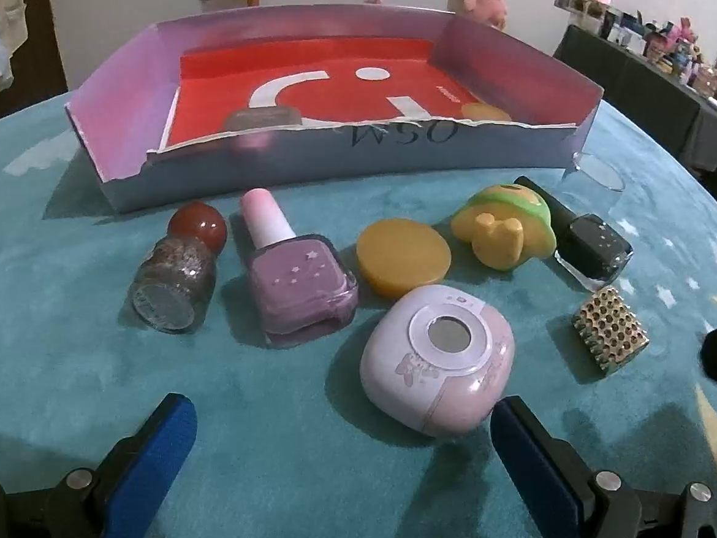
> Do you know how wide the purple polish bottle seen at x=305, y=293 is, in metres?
0.033 metres, roughly.
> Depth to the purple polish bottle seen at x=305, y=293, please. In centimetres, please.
It's 12.8 centimetres away.
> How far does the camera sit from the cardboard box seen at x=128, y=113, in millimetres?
192 millimetres, roughly.
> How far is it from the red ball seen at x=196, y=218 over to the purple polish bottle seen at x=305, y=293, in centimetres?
5.8 centimetres
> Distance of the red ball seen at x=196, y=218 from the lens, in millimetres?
Maybe 145 millimetres.
